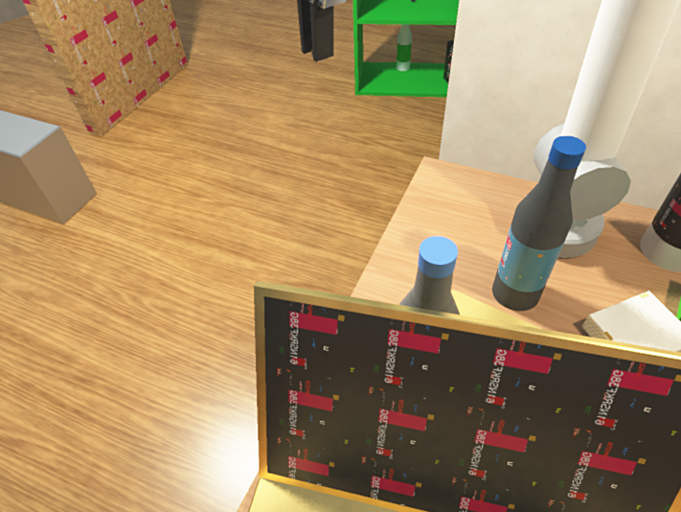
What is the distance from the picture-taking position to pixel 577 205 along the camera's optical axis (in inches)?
24.55

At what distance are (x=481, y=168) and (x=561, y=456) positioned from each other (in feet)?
2.313

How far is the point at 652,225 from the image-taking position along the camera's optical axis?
0.666m

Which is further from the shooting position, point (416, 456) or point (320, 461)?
point (320, 461)

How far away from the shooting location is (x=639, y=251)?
0.690 metres

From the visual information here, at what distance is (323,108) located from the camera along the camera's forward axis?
2070mm

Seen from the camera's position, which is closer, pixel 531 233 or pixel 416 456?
pixel 416 456

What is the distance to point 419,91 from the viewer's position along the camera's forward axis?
2.097 meters

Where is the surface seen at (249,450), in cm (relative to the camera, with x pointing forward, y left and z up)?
(116.2, 21.0, -44.8)

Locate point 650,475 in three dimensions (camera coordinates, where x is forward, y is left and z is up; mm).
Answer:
(391, -242, -170)

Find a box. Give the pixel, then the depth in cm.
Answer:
(641, 325), 58.0 cm

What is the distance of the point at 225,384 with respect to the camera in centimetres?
127.5

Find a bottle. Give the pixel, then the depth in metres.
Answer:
(538, 229), 0.531 metres

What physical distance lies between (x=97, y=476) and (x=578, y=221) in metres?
1.124

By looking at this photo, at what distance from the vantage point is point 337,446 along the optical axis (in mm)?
457

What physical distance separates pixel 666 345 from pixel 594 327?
2.90 inches

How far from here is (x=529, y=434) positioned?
40.2 centimetres

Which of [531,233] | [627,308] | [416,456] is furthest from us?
[627,308]

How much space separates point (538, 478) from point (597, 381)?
0.109 m
